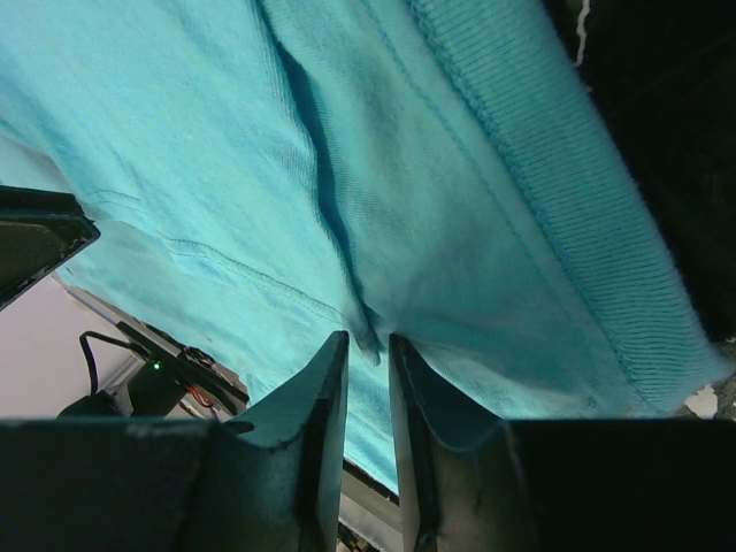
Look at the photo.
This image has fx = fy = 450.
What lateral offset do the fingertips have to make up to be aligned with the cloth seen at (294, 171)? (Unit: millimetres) 16 left
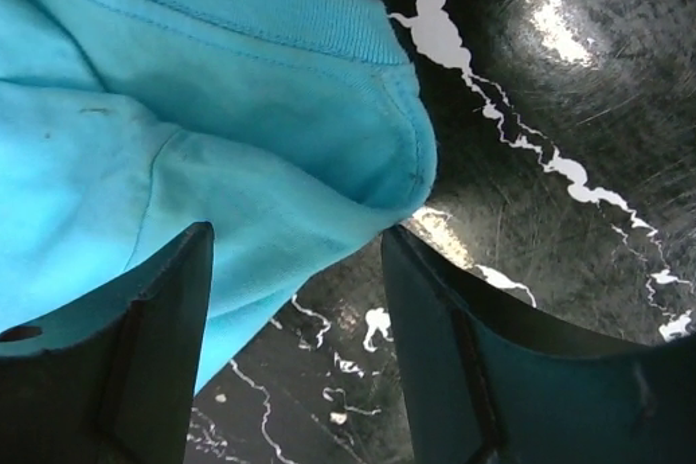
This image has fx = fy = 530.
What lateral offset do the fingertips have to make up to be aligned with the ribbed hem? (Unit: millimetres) 6 left
